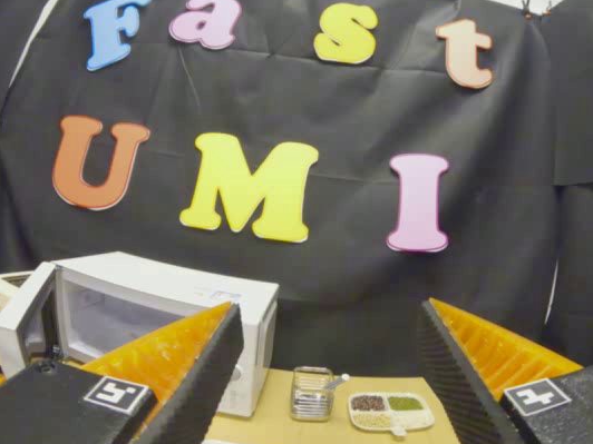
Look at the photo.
Query: distance pixel (506, 296) and pixel (66, 225)
Use cm.
Result: 134.6 centimetres
Query: distance pixel (229, 130) and pixel (522, 174)
Use cm.
Result: 91.4 centimetres
Query: distance pixel (447, 90) and pixel (472, 176)
Use cm.
Result: 31.2 centimetres
Query: what depth is pixel (447, 90) at
Use cm.
Result: 95.4 centimetres
Query: How far away does pixel (506, 296) sit from the point where this was shot? Use cm.
Result: 95.0 centimetres
Query: Less than 40 centimetres between the lens and pixel (66, 225)? Write 1 for yes and 0 for no.
Result: 0
Query: Is pixel (472, 176) nearer than 43 centimetres to the camera or not? Write 1 for yes and 0 for no.
Result: 0
